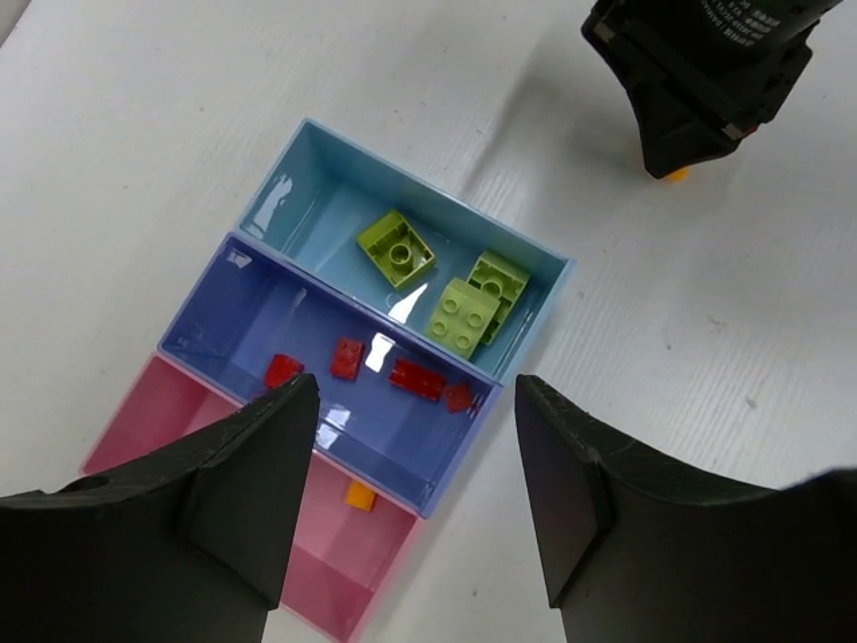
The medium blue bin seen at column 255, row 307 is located 8.7 inches from the end effector's fingertips.
